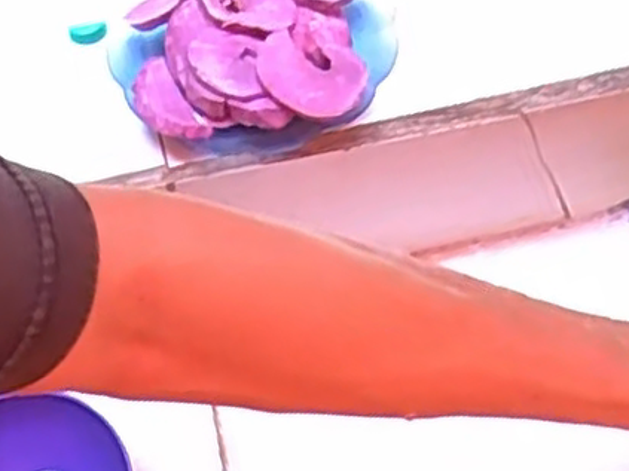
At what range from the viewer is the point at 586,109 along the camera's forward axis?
662 mm

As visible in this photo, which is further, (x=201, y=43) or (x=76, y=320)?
(x=201, y=43)

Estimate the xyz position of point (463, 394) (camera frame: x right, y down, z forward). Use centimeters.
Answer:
(5.2, 5.7, 34.6)

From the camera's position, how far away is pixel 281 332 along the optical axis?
0.301 m

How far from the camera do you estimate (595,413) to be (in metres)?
0.380

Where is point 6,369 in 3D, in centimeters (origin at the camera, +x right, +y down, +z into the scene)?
(-7.8, 3.4, 23.5)

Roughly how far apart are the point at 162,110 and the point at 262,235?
31.3 centimetres

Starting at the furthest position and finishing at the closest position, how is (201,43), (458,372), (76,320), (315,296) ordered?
(201,43) → (458,372) → (315,296) → (76,320)

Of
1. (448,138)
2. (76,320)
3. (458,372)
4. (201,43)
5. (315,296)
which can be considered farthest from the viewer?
(448,138)

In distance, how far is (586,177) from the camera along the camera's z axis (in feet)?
2.522

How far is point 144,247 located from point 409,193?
466mm

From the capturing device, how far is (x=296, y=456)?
27.88 inches

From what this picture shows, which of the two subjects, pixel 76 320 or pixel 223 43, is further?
pixel 223 43

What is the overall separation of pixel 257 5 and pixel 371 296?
0.350m

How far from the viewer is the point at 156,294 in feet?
0.898

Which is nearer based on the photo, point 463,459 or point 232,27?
point 232,27

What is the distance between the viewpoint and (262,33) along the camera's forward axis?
1.954 feet

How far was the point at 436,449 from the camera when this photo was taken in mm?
706

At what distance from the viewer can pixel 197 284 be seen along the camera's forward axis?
27.7 cm

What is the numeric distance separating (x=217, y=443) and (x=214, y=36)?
306 millimetres

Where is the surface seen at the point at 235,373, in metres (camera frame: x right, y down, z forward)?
(-0.026, 0.045, 0.308)

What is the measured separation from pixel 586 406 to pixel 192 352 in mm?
163

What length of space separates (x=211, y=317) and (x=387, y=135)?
1.204ft
